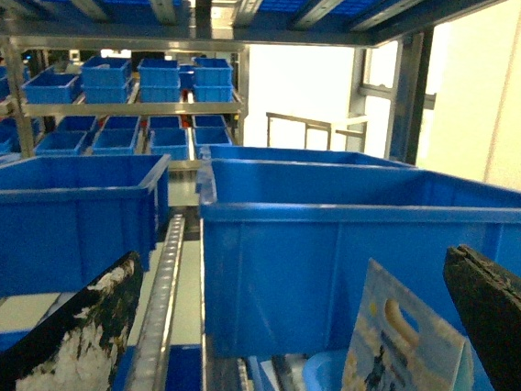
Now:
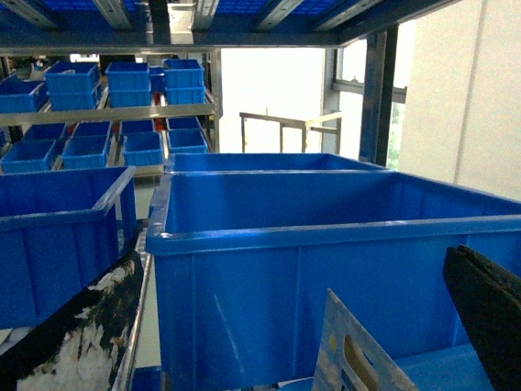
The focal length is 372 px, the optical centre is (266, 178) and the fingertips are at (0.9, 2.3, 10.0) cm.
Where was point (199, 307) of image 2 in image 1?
[244, 275]
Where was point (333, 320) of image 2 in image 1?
[374, 287]
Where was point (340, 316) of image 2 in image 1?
[382, 282]
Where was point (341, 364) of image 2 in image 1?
[381, 326]
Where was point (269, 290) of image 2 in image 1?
[308, 263]
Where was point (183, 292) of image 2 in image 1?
[231, 259]
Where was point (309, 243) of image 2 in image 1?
[349, 220]
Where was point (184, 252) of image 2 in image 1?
[235, 220]
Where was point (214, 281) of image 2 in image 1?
[258, 251]
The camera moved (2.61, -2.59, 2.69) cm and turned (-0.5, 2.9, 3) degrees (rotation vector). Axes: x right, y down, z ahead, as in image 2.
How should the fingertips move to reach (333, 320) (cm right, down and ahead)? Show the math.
Match in image 1: (374, 287)
Lens distortion: small
Corrected for the turn = (374, 287) rotated by (0.5, -2.9, -3) degrees = (359, 277)
Shift in y = 277 - 320 = -43 px
Pixels from centre = 277 - 178 = 99 px
Depth = (focal length * move down - pixels from centre * move ahead) / shift = (372 * (-2.59) - 99 * 2.69) / (-43) = (-963.48 - 266.31) / (-43) = -1229.79 / (-43) = 28.6 cm
Right of the camera = (x - centre x) * depth / focal length = (333 - 266) * 28.6 / 372 = 5.2 cm
Down from the camera = (y - centre y) * depth / focal length = (320 - 178) * 28.6 / 372 = 10.9 cm
From the fingertips = (right, down, depth) - fingertips = (5.2, 10.9, 28.6) - (0.9, 2.3, 10.0) = (4.3, 8.6, 18.6) cm
Would closing now pinch that exact spot? no
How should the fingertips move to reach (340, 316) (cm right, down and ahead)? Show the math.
Match in image 1: (382, 282)
Lens distortion: small
Corrected for the turn = (382, 282) rotated by (0.5, -2.9, -3) degrees = (366, 271)
Shift in y = 271 - 316 = -45 px
Pixels from centre = 271 - 178 = 93 px
Depth = (focal length * move down - pixels from centre * move ahead) / shift = (372 * (-2.59) - 93 * 2.69) / (-45) = (-963.48 - 250.17) / (-45) = -1213.65 / (-45) = 27.0 cm
Right of the camera = (x - centre x) * depth / focal length = (340 - 266) * 27.0 / 372 = 5.4 cm
Down from the camera = (y - centre y) * depth / focal length = (316 - 178) * 27.0 / 372 = 10.0 cm
From the fingertips = (right, down, depth) - fingertips = (5.4, 10.0, 27.0) - (0.9, 2.3, 10.0) = (4.5, 7.7, 17.0) cm
Would closing now pinch that exact spot? no
